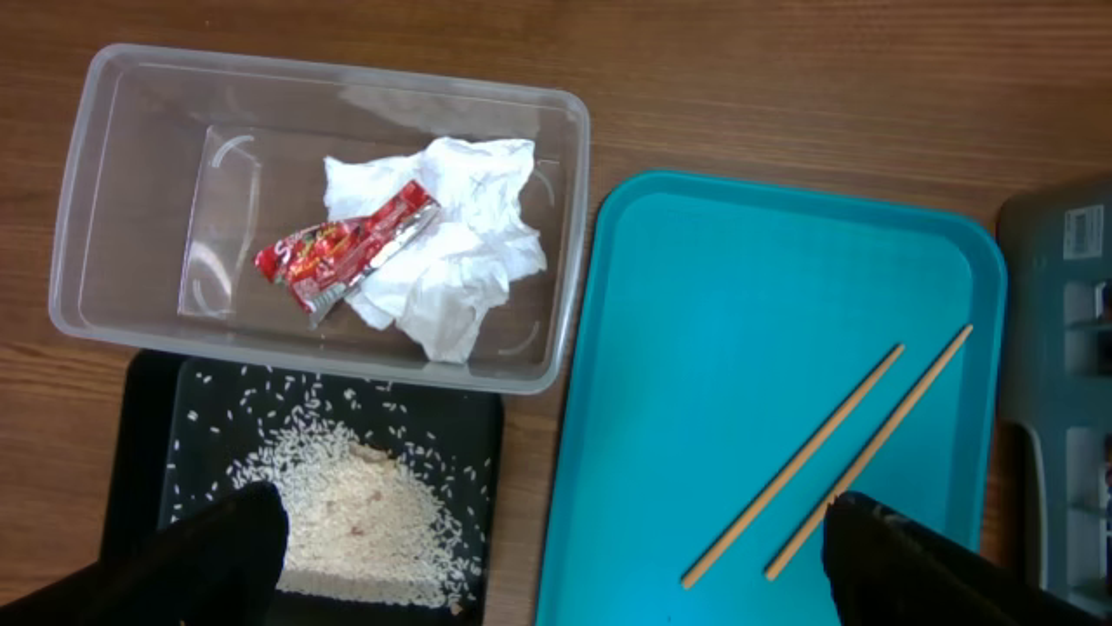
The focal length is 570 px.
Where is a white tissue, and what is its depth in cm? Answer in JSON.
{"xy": [456, 253], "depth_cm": 41.4}
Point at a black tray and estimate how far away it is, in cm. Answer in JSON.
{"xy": [148, 435], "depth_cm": 41.4}
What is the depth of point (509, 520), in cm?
42.2
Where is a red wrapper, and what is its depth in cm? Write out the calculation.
Position in the image: (350, 249)
Endpoints: (287, 289), (411, 180)
Span in pixels = √((411 − 287)² + (289 − 180)²) = 165 px
Actual span ≈ 12.3 cm
Depth = focal length × actual span ÷ span in pixels = 570 × 12.3 ÷ 165 = 42.5 cm
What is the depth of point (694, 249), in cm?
43.0
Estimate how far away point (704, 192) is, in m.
0.427
